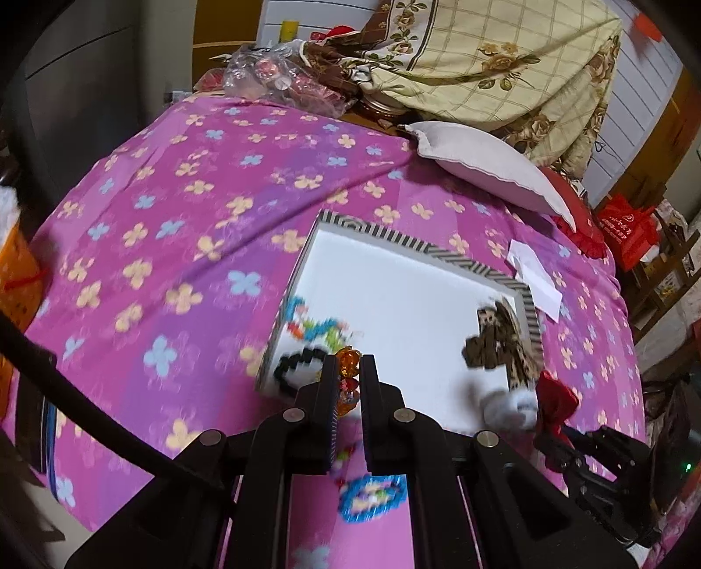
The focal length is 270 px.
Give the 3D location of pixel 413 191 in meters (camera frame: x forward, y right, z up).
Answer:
(0.464, 0.115, 0.189)

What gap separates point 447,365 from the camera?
0.29 meters

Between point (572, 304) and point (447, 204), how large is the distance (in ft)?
1.16

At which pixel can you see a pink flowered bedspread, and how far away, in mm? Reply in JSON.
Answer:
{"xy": [175, 197], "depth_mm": 332}

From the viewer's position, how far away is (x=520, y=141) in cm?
71.9

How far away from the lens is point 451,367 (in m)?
0.29

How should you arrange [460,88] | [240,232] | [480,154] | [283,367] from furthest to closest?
[460,88] → [480,154] → [240,232] → [283,367]

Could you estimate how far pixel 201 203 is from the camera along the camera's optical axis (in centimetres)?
33.6

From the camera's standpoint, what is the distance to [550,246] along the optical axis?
48.5 cm

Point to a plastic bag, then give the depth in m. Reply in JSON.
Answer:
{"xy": [281, 79], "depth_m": 0.606}

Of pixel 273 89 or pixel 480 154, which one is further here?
pixel 273 89

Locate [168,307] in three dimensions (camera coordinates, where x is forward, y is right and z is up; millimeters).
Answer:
(247, -202, -15)

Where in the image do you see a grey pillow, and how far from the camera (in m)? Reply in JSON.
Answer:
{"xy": [490, 166], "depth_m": 0.421}

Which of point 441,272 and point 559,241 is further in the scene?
point 559,241

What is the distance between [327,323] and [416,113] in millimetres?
746

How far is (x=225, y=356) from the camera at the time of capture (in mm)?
241

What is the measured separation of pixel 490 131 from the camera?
66.5 centimetres

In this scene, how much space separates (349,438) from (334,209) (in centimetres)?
30.5

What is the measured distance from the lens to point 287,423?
71 mm

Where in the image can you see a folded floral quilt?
(503, 57)

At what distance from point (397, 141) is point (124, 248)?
0.59 metres

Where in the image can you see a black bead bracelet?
[298, 368]

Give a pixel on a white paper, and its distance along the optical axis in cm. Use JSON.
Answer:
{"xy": [534, 276], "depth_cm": 40.0}
